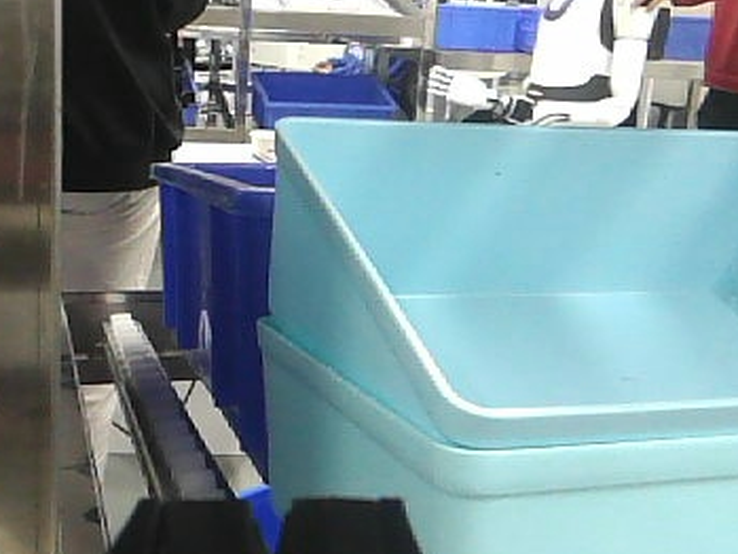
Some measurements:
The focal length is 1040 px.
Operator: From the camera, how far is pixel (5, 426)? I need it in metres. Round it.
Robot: Roughly 0.28 metres.
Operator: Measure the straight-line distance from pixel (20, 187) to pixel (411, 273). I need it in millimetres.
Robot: Roughly 344 millimetres.
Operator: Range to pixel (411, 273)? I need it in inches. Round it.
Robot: Roughly 23 inches.
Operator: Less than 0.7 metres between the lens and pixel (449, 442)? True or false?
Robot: True.
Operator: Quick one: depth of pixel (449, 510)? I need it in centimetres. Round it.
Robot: Roughly 34 centimetres.
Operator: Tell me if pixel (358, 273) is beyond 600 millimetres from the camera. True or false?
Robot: False.
